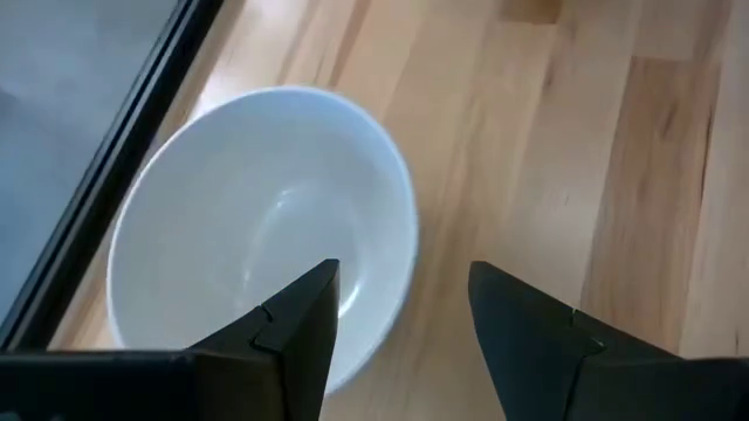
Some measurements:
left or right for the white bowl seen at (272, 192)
Left, judging by the image.

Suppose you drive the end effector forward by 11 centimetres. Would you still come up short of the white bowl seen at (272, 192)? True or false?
True

